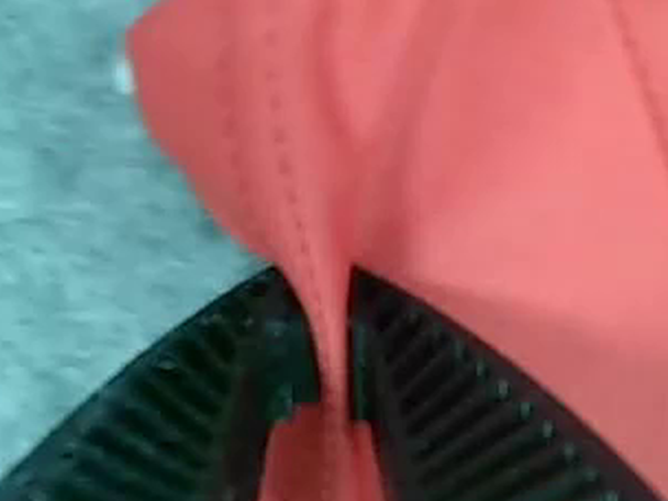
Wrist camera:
### How far does the surface at column 647, row 376 lie from the point of view of this shot in m? Format: JSON
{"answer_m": 0.128}

### Could you check if the surface at column 82, row 225 is closer to the camera than 0.3 m? Format: JSON
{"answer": true}

### How far is the surface at column 565, row 262 from me, looking through this camera in m? Format: JSON
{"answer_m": 0.121}

### Estimate depth: the surface at column 469, row 493. Use m. Format: JSON
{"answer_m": 0.094}

### Using depth, how far is the surface at column 137, row 36 from the surface at column 565, row 262 in m? Format: JSON
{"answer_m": 0.057}

### How far is the surface at column 137, row 36 from where the picture was taken in m? Format: JSON
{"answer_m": 0.112}

### Quick one: depth of the surface at column 86, row 304 in m? Format: JSON
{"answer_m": 0.131}

